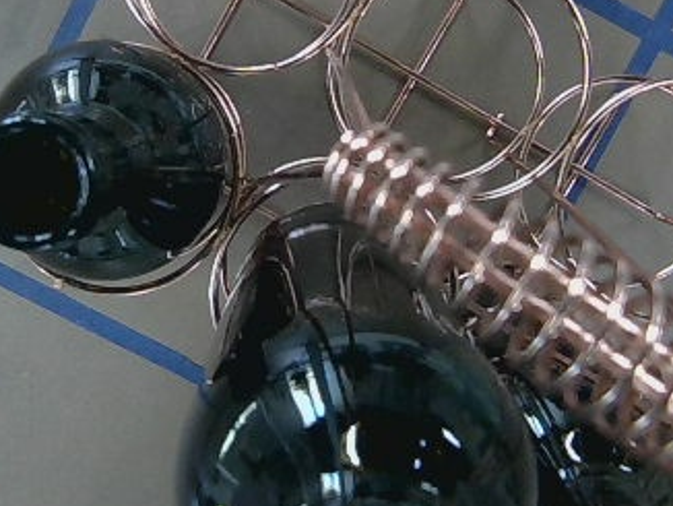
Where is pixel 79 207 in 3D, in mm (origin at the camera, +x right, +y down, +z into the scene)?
(-50, -9, 184)

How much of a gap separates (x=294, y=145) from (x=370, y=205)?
1.019 ft

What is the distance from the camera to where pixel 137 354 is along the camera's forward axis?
17.66 inches

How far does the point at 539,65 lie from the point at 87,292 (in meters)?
0.230

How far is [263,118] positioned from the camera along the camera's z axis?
17.00 inches

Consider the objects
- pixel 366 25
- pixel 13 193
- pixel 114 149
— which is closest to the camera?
pixel 13 193

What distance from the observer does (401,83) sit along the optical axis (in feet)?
1.413

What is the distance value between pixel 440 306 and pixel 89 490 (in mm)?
371

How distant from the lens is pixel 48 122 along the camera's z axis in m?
0.182

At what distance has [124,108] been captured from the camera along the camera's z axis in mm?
258

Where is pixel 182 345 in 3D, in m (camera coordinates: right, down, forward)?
(-0.072, 0.043, 0.449)

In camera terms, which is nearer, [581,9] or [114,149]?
[114,149]

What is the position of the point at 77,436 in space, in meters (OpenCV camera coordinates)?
(-0.122, 0.087, 0.454)

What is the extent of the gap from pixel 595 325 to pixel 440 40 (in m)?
0.322

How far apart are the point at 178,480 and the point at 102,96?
11.3 centimetres

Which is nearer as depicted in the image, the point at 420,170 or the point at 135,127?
the point at 420,170

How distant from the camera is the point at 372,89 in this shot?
43.1cm

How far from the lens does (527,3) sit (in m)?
0.427

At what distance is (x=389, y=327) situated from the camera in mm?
197

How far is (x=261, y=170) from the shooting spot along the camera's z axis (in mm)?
436

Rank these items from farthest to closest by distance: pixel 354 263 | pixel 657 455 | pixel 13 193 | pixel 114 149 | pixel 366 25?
pixel 366 25 → pixel 354 263 → pixel 114 149 → pixel 13 193 → pixel 657 455

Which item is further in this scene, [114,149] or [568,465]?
[568,465]

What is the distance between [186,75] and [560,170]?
21.5 centimetres
